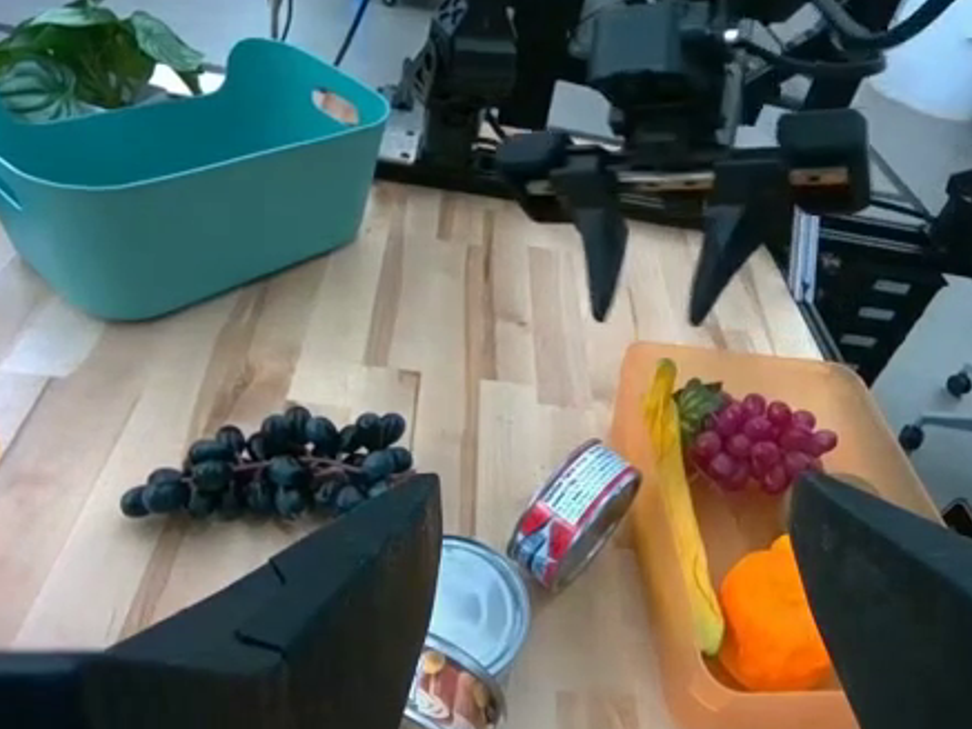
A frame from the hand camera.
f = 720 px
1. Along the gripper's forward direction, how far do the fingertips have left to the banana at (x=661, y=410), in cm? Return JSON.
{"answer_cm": 32.8}
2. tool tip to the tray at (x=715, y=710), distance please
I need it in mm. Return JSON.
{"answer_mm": 296}
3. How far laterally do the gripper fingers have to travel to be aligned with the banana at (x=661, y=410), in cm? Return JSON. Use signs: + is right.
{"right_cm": 5.6}
